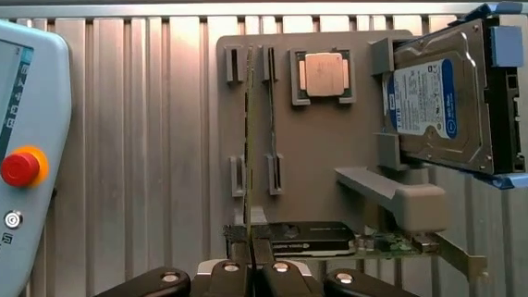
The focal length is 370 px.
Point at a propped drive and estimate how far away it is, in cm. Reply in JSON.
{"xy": [450, 89], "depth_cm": 26.3}
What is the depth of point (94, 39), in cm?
37.8
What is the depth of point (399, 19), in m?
0.39
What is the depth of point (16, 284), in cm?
32.9
